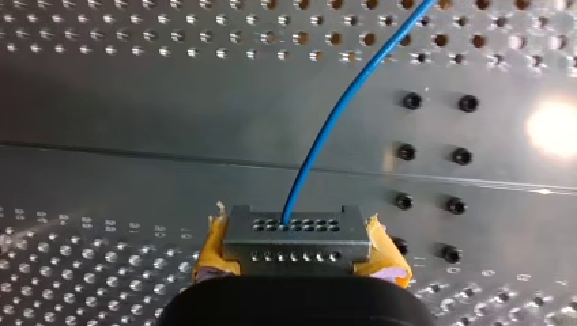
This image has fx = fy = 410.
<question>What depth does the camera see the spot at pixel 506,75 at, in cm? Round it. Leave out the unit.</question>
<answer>23</answer>
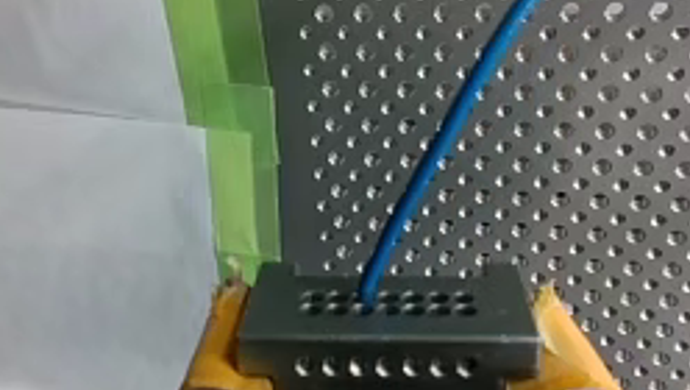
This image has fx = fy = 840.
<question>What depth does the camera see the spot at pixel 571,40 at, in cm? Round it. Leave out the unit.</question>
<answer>40</answer>
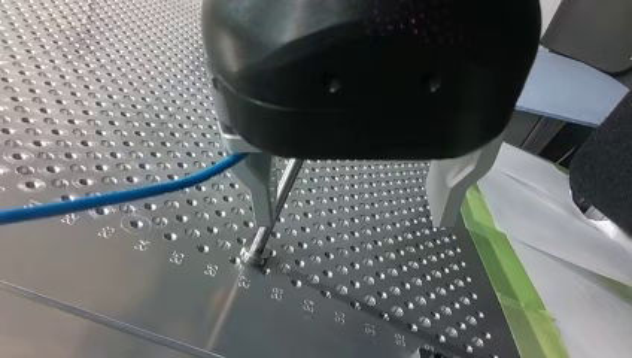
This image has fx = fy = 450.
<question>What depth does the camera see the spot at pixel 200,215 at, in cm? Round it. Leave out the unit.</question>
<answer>30</answer>
